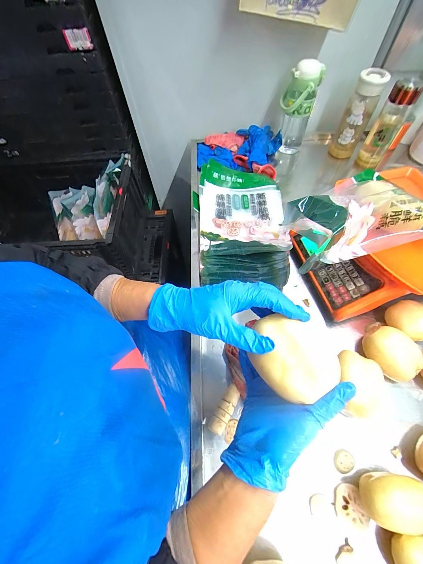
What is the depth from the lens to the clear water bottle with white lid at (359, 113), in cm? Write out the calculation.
Edge pixels: (379, 68), (334, 158)
Actual size across the line of sight: about 29.0 cm
Size in pixels = sqrt((379 - 334)^2 + (158 - 68)^2) = 101 px
Focal length: about 230 px
Depth = focal length * actual size / size in pixels = 230 * 29.0 / 101 = 66.0 cm
